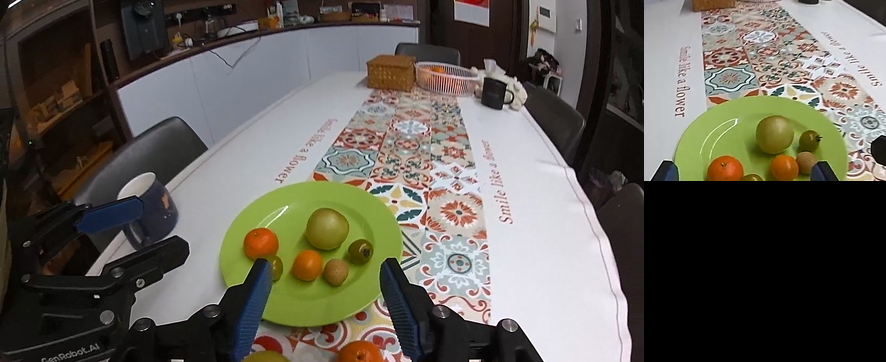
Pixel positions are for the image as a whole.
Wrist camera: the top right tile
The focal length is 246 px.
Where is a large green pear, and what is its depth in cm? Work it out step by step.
Position in the image: (774, 135)
Edge pixels: (755, 135), (794, 135)
Apparent size = 794 - 755 = 39 px
Physical size ≈ 4.9 cm
Distance from the camera = focal length × physical size / apparent size = 246 × 4.9 / 39 = 30.9 cm
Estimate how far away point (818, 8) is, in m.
0.835
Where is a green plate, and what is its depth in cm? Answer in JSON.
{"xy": [708, 135], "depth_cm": 34.0}
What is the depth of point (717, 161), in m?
0.271
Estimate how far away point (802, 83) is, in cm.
45.2
